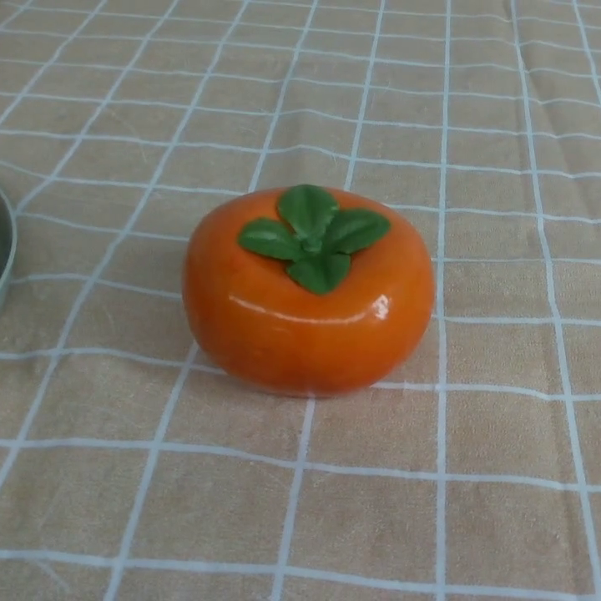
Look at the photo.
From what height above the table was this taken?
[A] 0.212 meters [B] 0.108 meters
A
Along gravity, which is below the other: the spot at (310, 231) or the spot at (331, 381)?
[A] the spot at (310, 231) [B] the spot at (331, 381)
B
